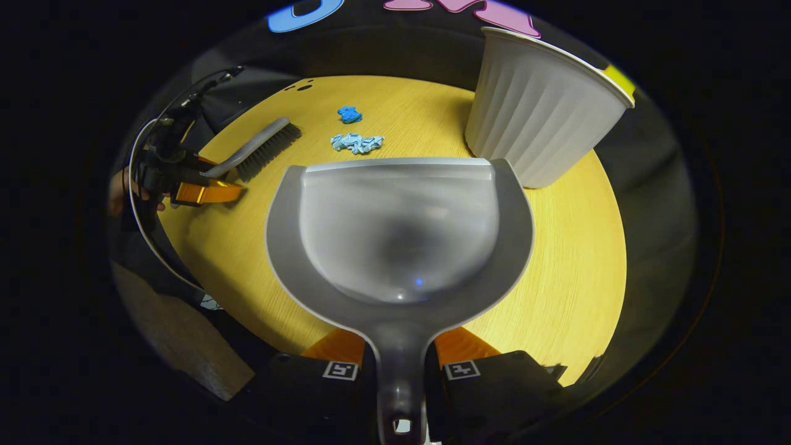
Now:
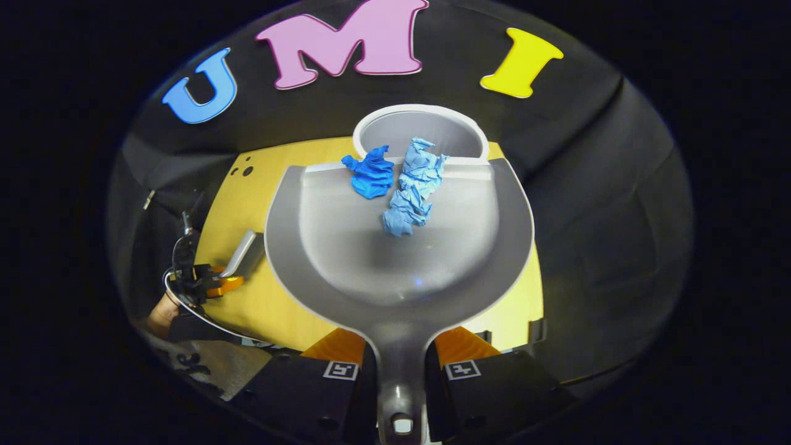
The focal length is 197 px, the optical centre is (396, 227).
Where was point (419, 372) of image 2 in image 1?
on the gripper
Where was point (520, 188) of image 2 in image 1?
moved
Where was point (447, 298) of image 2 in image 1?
moved
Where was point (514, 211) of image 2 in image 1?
moved
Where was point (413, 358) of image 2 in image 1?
on the gripper
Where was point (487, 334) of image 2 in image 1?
[558, 369]
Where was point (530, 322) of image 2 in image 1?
[593, 358]
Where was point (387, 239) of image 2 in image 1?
moved
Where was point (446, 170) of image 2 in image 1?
moved
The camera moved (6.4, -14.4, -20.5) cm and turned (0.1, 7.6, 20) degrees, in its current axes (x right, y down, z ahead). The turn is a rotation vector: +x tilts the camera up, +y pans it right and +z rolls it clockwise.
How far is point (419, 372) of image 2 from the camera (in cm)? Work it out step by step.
In image 1: it moves with the camera, so can't triangulate
Depth ≈ 7.6 cm
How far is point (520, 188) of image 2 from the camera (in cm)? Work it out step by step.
In image 1: it moved, so can't triangulate
Depth ≈ 13.8 cm
